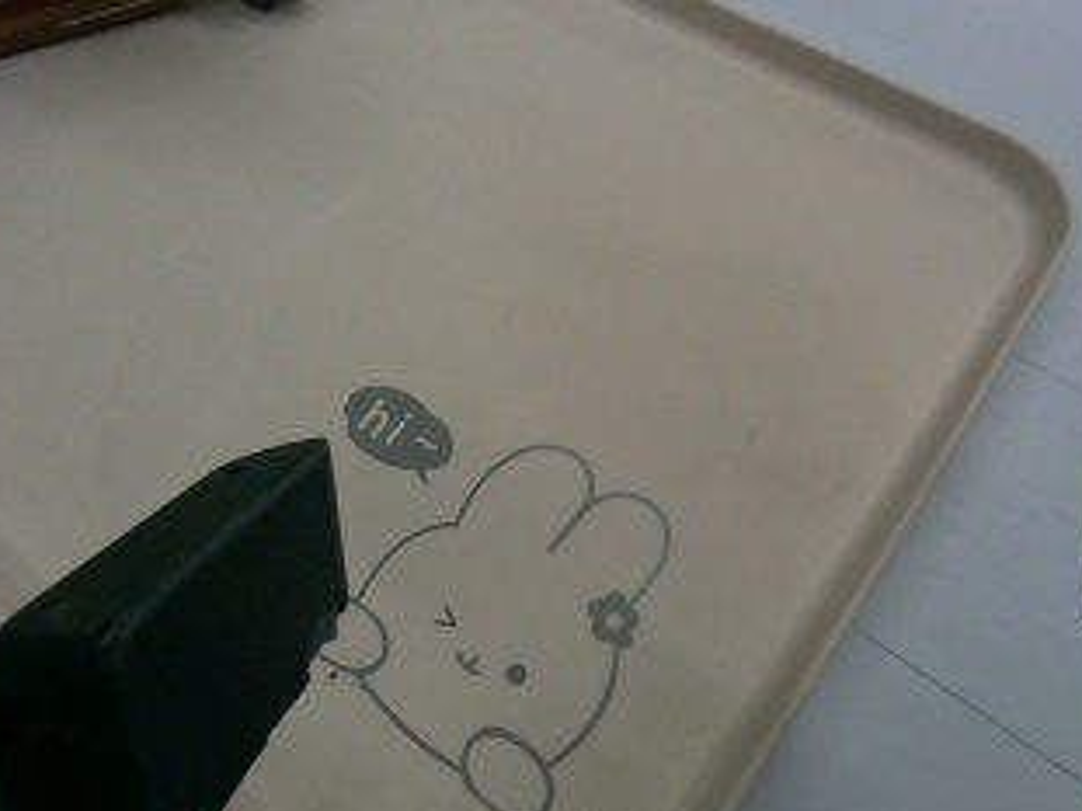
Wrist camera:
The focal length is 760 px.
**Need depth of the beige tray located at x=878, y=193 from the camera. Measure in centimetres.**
approx. 23.6 cm

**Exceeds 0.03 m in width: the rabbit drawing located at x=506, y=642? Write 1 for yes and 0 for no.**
1

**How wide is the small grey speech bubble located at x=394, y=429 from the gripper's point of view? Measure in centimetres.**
approx. 1.9 cm

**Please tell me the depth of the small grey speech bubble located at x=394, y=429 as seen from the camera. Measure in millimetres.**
approx. 195 mm

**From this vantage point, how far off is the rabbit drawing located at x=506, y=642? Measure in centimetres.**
approx. 17.0 cm

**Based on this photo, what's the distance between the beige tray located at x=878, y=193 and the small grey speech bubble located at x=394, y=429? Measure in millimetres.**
approx. 161 mm

